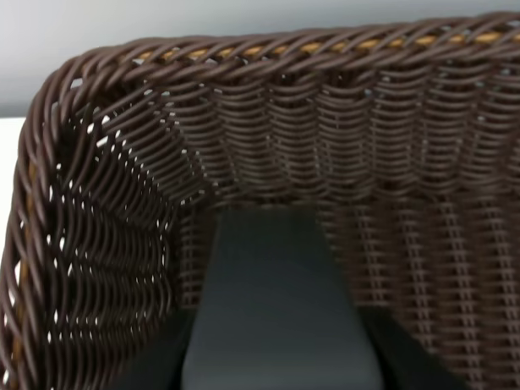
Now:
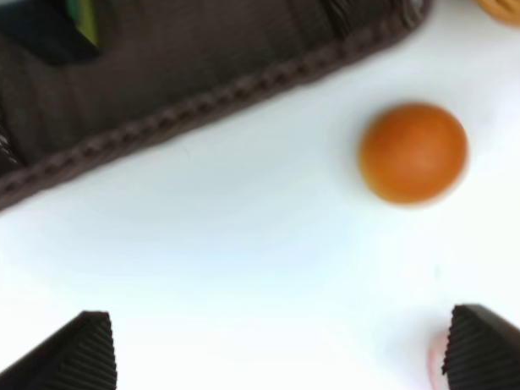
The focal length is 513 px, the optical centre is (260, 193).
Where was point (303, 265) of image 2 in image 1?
out of view
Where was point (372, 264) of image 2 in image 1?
out of view
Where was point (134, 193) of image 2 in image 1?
out of view
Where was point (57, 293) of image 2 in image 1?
out of view
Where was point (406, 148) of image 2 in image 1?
out of view
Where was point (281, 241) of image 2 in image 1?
out of view
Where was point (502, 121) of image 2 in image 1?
out of view
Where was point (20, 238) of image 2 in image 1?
out of view
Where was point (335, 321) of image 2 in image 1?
out of view
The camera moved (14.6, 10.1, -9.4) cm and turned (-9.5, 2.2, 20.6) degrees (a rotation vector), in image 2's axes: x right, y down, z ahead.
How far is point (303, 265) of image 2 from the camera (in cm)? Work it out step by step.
Match in image 1: out of view, so can't triangulate
Depth ≈ 34.3 cm
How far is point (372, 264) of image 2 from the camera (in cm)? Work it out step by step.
Match in image 1: out of view, so can't triangulate
Depth ≈ 34.0 cm
